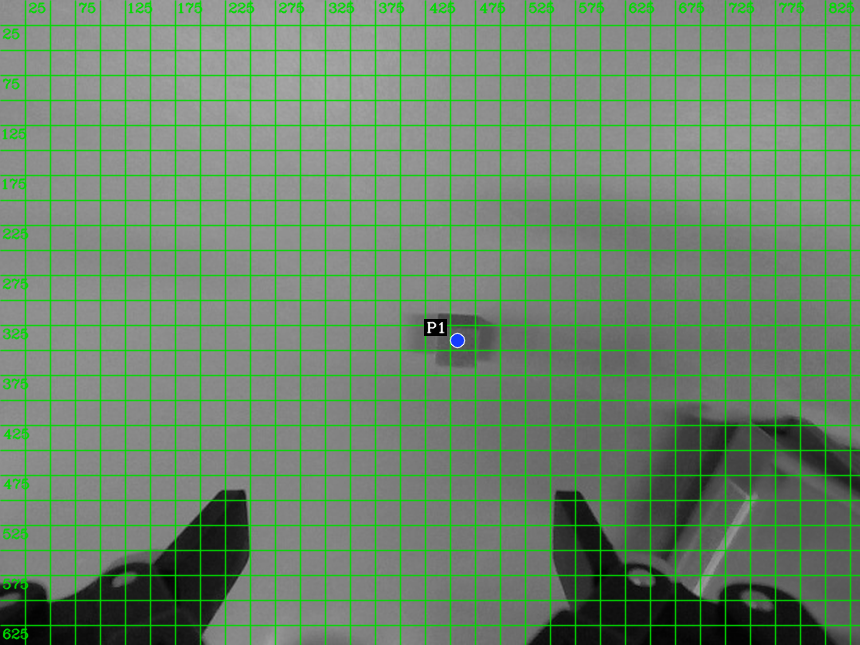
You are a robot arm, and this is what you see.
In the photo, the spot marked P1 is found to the right of the gripper.
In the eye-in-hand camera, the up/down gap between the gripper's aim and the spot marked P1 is three centimetres up.
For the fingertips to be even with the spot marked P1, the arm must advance twenty-five centimetres.
